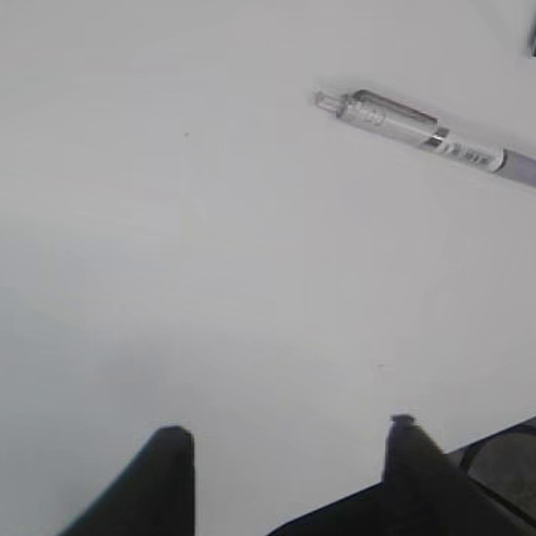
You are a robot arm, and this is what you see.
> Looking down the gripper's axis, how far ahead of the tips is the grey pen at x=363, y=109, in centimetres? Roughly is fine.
22
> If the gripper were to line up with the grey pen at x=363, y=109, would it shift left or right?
right
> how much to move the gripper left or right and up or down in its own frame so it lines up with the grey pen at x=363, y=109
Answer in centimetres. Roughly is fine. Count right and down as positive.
(3, -3)
